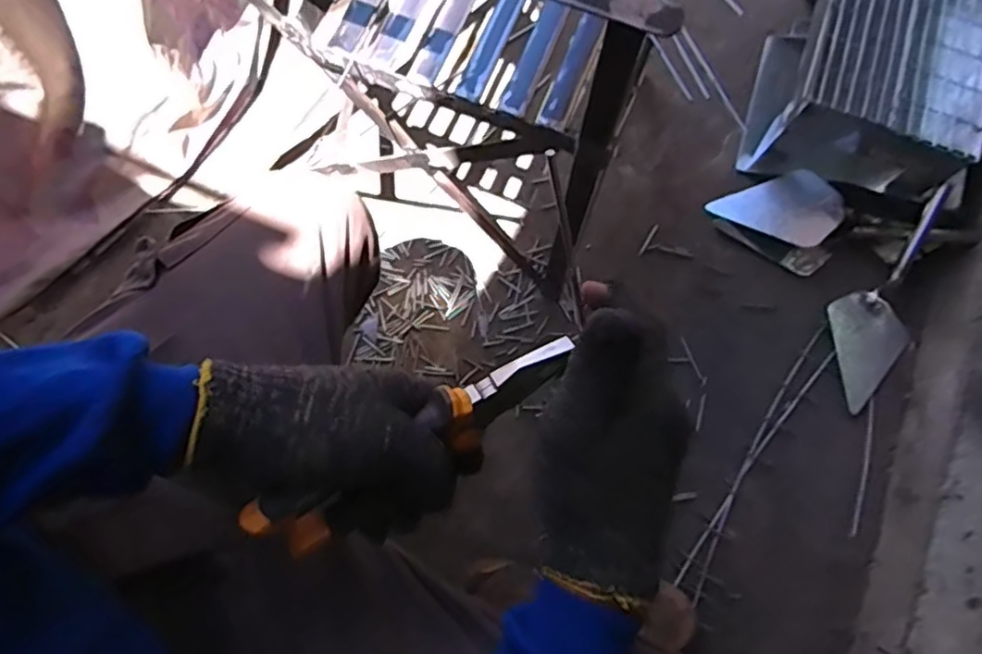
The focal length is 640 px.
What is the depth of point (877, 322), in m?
0.88
